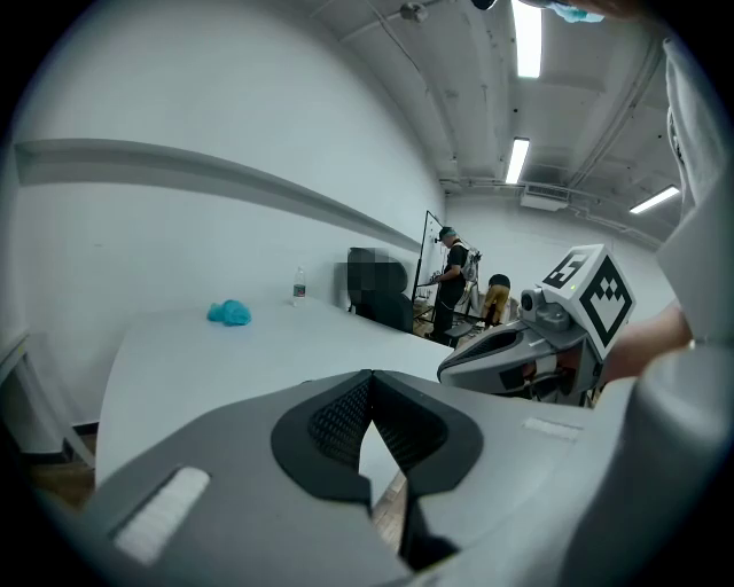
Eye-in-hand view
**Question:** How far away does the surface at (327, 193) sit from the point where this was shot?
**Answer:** About 3.7 ft

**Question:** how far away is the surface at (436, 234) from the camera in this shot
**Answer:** About 7.1 ft

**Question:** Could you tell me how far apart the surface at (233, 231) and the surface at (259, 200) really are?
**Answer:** About 0.8 ft

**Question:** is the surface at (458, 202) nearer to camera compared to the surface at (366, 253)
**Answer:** No

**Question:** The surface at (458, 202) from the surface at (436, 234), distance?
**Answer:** About 8.5 ft

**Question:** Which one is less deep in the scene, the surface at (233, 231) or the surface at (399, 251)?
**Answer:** The surface at (233, 231)

